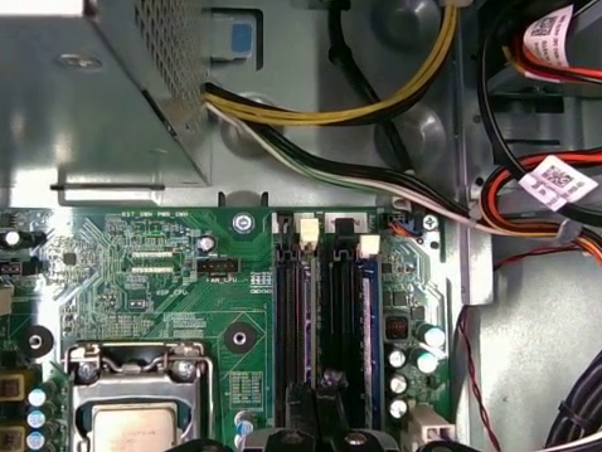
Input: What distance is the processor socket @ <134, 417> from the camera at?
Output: 17.8 centimetres.
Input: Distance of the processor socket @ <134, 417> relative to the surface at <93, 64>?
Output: Close to 14.9 centimetres.
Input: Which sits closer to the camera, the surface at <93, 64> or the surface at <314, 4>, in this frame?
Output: The surface at <93, 64> sits closer.
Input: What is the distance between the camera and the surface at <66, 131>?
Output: Close to 10.2 centimetres.
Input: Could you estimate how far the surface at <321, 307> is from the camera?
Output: Somewhere near 18.7 centimetres.
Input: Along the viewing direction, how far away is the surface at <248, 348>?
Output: The surface at <248, 348> sits about 18.8 centimetres away.
